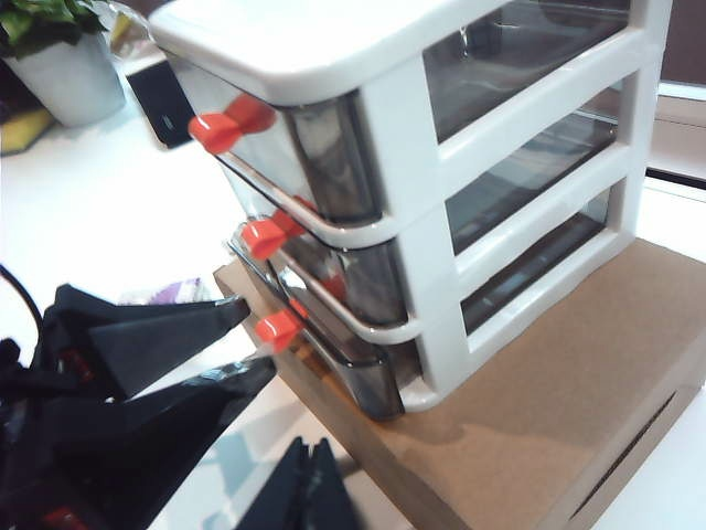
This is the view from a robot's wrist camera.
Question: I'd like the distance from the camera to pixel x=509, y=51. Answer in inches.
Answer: Somewhere near 6.2 in.

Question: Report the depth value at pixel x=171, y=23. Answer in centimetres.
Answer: It's 17.3 cm away.

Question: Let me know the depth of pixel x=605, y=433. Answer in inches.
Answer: I'd say 7.6 in.

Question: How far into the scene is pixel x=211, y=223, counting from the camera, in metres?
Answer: It's roughly 0.539 m from the lens.

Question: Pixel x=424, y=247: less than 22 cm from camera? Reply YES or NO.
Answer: YES

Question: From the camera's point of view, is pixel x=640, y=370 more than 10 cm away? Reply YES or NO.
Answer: YES

